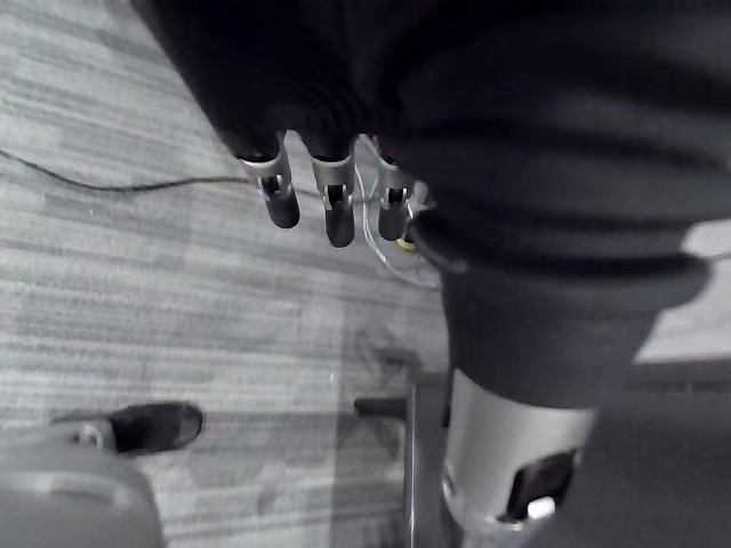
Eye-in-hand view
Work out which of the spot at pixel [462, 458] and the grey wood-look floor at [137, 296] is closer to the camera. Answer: The spot at pixel [462, 458].
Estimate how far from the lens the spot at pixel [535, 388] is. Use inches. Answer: 2.9 in.
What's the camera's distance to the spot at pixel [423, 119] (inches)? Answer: 2.6 in.
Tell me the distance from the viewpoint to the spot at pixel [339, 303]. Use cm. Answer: 63.2 cm.
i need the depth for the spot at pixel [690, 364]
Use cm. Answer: 19.3 cm.
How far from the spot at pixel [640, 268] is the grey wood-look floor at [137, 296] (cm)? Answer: 59.1 cm.
